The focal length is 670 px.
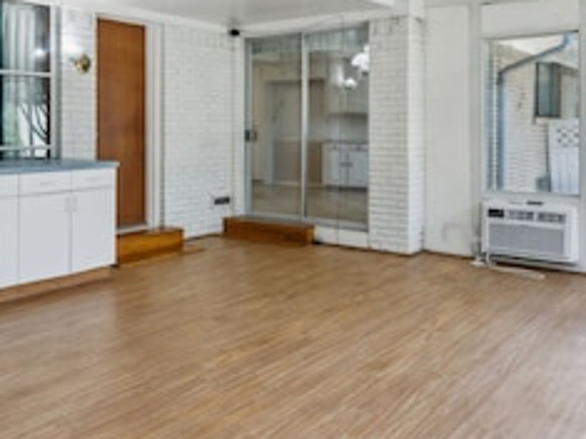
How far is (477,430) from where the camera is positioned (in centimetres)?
345

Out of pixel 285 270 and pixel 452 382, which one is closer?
pixel 452 382

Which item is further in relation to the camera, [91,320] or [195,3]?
[195,3]

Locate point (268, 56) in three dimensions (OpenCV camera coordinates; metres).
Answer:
(-0.37, -2.11, 8.57)

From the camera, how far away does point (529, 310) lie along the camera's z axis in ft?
18.7

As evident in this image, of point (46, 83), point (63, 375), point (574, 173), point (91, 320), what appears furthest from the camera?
point (574, 173)

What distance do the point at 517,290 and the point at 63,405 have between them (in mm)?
4227

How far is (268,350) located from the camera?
4275mm

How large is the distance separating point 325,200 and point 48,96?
11.8ft

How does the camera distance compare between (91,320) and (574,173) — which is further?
(574,173)

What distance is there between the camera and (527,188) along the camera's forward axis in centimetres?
739

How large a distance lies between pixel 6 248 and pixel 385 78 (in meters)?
4.46

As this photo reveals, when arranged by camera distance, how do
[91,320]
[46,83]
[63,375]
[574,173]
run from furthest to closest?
1. [574,173]
2. [46,83]
3. [91,320]
4. [63,375]

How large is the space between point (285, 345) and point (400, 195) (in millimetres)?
3524

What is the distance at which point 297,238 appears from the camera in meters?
8.03

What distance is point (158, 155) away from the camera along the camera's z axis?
7.53m

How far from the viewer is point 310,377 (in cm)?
388

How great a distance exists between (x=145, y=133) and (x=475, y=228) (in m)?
3.61

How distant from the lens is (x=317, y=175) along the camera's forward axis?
8367 mm

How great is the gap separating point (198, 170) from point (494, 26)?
3.54 meters

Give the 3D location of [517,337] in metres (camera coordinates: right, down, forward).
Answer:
(1.37, 0.73, 4.94)

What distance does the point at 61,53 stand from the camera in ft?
20.1

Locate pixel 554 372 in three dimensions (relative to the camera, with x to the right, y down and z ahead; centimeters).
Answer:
(138, 82, 432)
